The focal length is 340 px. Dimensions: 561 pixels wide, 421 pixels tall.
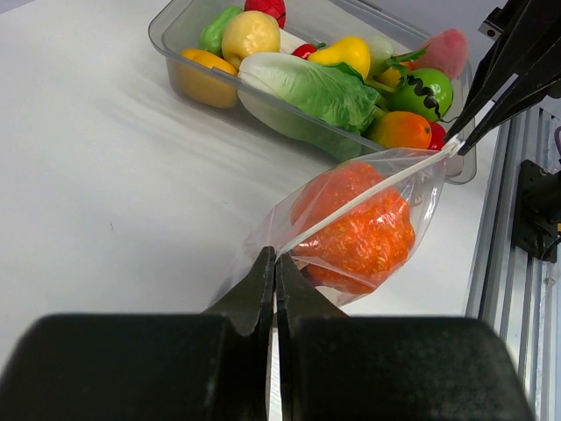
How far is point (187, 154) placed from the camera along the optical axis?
0.415 meters

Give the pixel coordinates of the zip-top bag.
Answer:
[261, 230]

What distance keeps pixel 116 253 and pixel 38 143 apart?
6.17 inches

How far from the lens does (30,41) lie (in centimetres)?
42.9

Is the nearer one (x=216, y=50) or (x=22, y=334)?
(x=22, y=334)

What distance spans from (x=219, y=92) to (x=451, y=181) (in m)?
0.294

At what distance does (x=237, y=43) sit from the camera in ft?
1.409

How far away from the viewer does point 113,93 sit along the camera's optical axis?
0.428 m

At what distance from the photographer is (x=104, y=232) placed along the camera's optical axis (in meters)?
0.343

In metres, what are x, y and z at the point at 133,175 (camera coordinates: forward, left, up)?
(0.382, 0.166, 0.042)

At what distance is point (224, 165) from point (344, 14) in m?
0.345

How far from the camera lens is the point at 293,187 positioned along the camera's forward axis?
436mm

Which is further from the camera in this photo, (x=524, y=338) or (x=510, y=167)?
(x=510, y=167)

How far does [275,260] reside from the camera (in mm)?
132

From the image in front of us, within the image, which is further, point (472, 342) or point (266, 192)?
point (266, 192)

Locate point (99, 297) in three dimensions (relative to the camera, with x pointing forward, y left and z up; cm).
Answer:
(31.3, 16.8, -7.8)

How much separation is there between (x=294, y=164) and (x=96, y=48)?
0.309 metres

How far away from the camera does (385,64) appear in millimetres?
502
